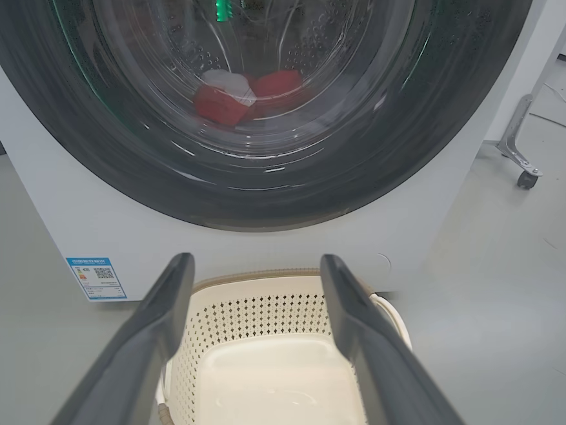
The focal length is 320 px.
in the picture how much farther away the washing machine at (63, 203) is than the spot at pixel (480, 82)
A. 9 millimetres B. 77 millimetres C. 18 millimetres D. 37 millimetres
B
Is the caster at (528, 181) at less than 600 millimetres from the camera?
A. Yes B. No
B
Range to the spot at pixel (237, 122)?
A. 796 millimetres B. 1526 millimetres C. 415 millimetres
C
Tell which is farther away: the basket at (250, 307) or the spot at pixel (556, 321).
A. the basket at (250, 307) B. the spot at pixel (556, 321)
B
